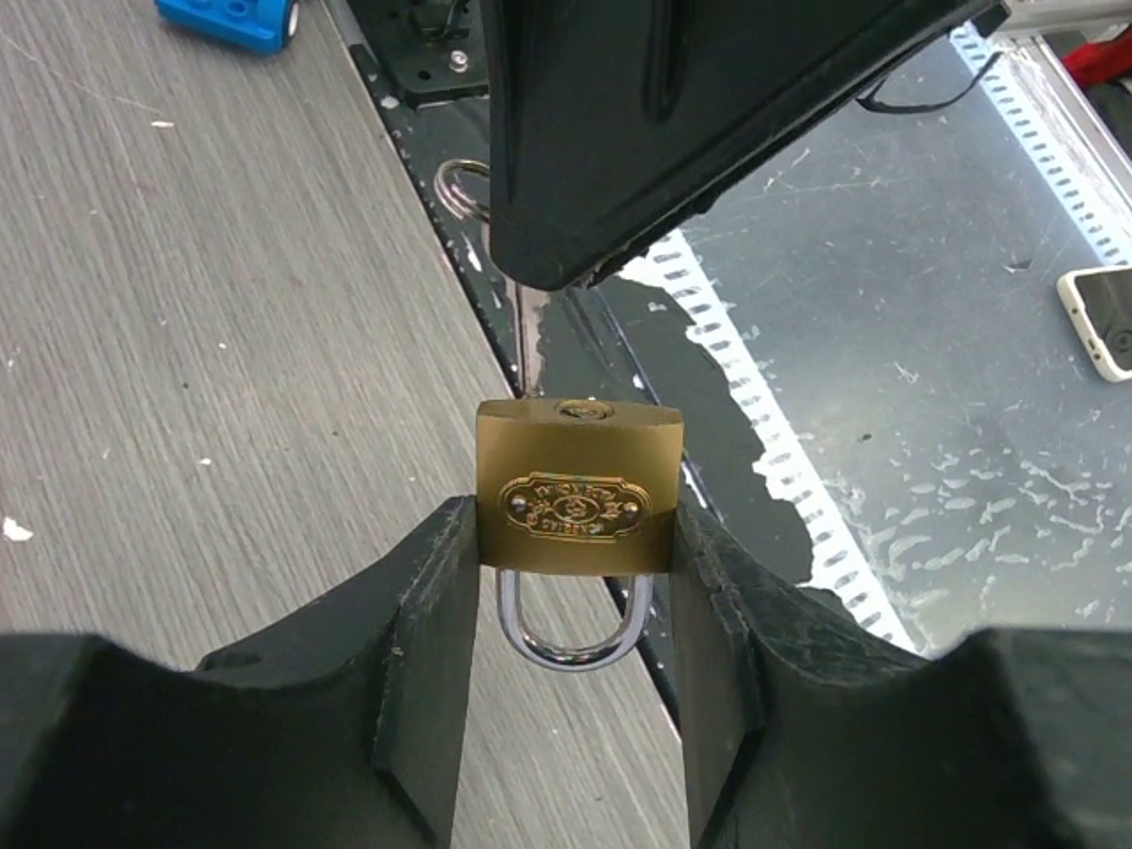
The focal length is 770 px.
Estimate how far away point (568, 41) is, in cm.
9.5
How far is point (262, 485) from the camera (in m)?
0.294
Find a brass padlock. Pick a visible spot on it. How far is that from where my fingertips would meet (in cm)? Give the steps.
Where the fingertips would meet: pixel (567, 521), depth ≈ 14.9 cm
Brass padlock: pixel (581, 458), depth ≈ 13.3 cm
Ahead = object depth − fingertip depth = 13.3 − 14.9 = -1.6 cm
Right of the fingertips ≈ 0.3 cm
Down from the fingertips ≈ -1.3 cm
Total distance = √(ahead² + right² + down²) = √((-1.6)² + 0.3² + (-1.3)²) = 2.1 cm
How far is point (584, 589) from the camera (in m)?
0.324
